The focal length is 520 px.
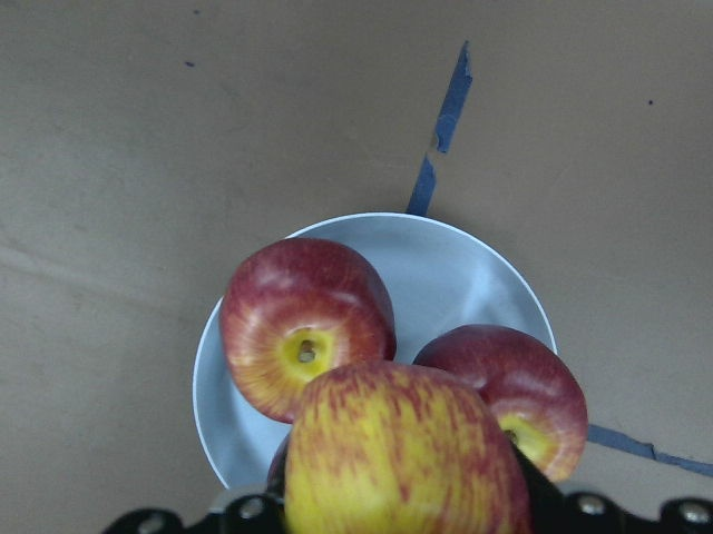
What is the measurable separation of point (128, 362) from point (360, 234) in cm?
14.1

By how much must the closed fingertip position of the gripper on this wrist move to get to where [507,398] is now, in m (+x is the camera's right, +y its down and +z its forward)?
(0.048, -0.005, 0.049)

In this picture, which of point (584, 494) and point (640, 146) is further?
point (640, 146)

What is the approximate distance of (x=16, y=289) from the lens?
0.869 ft

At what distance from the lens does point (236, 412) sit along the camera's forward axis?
273 mm

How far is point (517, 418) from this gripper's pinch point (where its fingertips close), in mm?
72

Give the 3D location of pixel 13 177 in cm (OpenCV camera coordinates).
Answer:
(-17.0, -4.5, 25.5)

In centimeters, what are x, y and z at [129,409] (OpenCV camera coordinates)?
(-12.3, 7.6, 27.9)

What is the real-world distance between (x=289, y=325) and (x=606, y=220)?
17.7cm

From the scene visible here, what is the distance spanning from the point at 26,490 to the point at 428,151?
286 millimetres

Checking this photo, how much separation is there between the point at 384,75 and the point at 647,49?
0.130 meters

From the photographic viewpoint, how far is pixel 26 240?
26.0cm

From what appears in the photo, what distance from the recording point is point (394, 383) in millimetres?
131

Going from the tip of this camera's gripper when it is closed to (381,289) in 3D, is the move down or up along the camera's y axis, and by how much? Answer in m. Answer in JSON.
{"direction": "up", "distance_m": 0.049}

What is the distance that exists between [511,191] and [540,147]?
1.03 inches

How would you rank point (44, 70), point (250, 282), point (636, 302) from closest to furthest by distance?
1. point (250, 282)
2. point (44, 70)
3. point (636, 302)

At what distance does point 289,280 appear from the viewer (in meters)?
0.200

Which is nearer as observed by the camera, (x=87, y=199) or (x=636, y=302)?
(x=87, y=199)

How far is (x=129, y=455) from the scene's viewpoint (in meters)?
0.284

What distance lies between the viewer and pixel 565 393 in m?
0.213

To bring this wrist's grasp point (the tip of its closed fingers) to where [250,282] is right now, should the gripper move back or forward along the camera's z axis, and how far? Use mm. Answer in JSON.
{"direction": "forward", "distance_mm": 44}

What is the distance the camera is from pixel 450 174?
0.857 feet

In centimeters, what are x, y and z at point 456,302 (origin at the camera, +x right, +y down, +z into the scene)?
(5.1, 1.7, 27.0)

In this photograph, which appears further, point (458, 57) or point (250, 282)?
point (458, 57)

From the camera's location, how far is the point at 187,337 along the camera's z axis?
0.273m

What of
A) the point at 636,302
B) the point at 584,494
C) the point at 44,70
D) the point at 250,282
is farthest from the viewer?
the point at 636,302

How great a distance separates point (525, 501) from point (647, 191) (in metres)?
0.209
